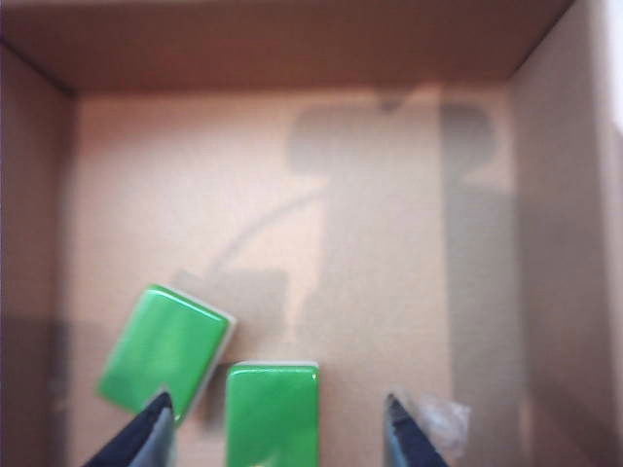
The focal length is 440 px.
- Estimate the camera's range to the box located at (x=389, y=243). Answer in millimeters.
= 181
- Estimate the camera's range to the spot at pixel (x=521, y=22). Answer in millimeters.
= 145
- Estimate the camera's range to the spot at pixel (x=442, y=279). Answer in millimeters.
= 180
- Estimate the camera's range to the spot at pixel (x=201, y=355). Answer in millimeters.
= 155
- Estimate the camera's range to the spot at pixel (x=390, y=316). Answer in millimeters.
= 178
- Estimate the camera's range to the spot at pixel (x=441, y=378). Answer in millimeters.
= 176
